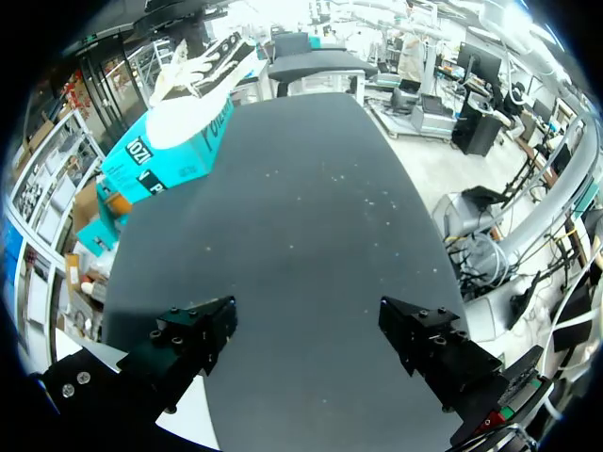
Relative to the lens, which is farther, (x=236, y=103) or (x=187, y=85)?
(x=236, y=103)

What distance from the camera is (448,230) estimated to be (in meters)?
0.879

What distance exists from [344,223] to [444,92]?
7.924 ft

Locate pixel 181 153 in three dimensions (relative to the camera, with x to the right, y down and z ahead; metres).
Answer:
(-0.265, -0.163, 0.323)

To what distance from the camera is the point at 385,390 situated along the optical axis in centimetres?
17.1

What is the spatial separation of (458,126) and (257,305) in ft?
7.789

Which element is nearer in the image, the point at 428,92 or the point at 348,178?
the point at 348,178

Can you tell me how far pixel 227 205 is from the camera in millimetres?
336

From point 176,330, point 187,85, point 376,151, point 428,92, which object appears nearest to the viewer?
point 176,330

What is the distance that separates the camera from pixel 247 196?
13.49 inches

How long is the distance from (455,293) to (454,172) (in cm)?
170.9

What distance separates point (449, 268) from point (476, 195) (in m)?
0.853

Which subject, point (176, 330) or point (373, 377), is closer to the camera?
point (176, 330)

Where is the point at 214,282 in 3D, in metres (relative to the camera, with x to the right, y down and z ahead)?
(-0.141, 0.073, 0.262)

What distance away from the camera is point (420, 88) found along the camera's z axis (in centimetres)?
148.1

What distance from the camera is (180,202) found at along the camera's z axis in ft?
1.165

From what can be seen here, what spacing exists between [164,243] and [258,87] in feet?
3.994

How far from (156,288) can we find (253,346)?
8.04 inches

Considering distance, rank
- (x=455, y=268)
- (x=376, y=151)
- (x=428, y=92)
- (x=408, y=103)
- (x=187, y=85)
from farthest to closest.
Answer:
(x=408, y=103)
(x=428, y=92)
(x=455, y=268)
(x=376, y=151)
(x=187, y=85)

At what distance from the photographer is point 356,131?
435 millimetres

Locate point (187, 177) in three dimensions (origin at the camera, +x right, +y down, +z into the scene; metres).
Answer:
(-0.278, -0.126, 0.378)

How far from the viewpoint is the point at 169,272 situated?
273 mm

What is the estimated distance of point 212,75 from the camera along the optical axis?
157mm
